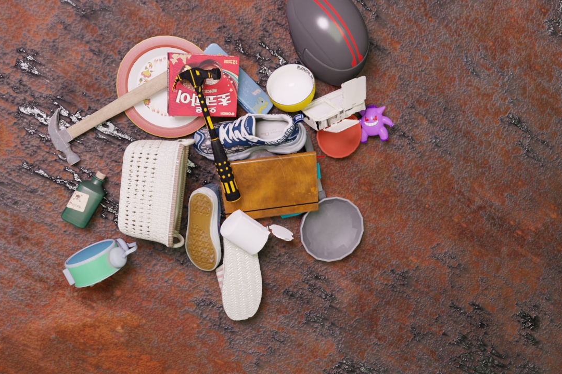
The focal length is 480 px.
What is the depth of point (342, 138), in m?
1.210
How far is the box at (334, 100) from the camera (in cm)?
113.3
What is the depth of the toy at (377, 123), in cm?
123.5
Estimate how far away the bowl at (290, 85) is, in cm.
114.9
